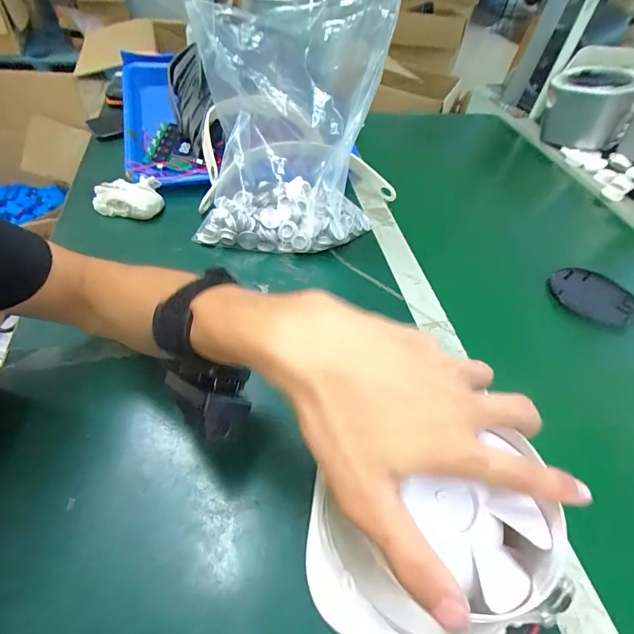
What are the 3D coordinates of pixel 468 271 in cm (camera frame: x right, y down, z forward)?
(45.2, -13.7, 110.1)

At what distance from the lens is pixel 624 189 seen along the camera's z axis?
0.611 meters

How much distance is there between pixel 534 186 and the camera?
0.795 meters

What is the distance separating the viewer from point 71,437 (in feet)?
0.965

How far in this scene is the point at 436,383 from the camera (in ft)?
0.592

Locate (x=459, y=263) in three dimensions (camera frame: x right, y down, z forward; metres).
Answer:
(0.425, -0.160, 1.097)

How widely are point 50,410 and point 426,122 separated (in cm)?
84.7

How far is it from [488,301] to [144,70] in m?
0.989

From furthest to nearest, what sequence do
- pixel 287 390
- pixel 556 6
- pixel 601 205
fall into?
pixel 556 6 → pixel 601 205 → pixel 287 390

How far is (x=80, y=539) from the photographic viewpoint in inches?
9.96

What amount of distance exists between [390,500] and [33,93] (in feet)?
5.583

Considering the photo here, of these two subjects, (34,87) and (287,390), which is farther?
(34,87)

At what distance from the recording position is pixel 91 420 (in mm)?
304

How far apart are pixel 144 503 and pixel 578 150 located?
880 mm

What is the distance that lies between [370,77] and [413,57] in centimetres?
223.3

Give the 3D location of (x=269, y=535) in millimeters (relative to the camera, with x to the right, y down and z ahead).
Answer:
(-34, 154, 260)

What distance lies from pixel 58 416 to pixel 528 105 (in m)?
1.074

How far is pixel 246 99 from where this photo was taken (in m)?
0.423

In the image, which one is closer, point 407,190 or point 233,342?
point 233,342

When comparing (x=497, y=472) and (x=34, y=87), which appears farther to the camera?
(x=34, y=87)

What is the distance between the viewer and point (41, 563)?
24.2 centimetres

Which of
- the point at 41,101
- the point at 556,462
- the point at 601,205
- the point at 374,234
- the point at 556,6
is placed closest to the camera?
the point at 374,234

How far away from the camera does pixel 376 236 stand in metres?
0.494
